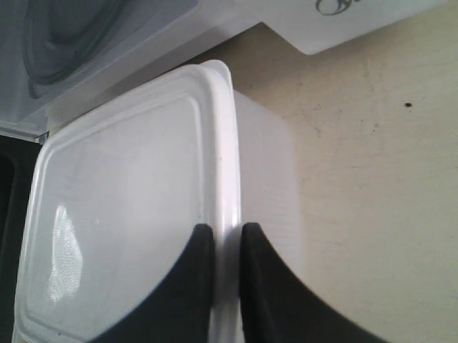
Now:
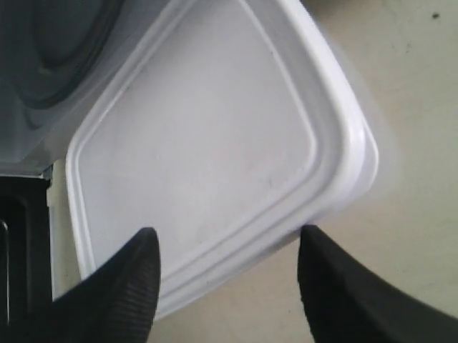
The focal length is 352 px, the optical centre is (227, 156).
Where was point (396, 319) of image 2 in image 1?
on the gripper
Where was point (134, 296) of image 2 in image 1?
on the gripper
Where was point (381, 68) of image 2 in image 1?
[346, 139]
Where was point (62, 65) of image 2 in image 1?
[66, 44]
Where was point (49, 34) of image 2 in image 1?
[62, 8]
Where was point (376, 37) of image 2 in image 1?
[350, 106]
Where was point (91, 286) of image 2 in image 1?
on the gripper
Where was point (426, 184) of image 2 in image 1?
[354, 270]
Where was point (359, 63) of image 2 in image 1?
[328, 128]
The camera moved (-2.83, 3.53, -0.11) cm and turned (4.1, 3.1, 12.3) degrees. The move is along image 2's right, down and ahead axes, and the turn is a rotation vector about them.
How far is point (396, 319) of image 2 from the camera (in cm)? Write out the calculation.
Match in image 1: it moves with the camera, so can't triangulate
Depth ≈ 6.3 cm
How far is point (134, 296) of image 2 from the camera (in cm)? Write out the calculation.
Match in image 1: it moves with the camera, so can't triangulate
Depth ≈ 9.2 cm
